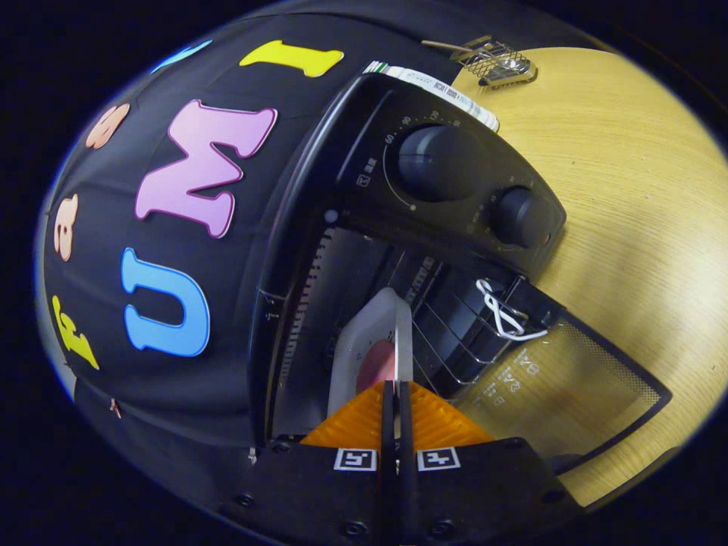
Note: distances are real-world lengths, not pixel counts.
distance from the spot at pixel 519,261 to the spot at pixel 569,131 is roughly 19.9 cm
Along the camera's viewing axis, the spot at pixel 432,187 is 8.9 cm out.
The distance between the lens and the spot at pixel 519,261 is 13.8 cm.
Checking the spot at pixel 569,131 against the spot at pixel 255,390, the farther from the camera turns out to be the spot at pixel 569,131.
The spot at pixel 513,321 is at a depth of 13.0 cm.
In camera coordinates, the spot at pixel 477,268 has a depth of 12.9 cm.
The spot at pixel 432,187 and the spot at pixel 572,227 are 15.7 cm apart.
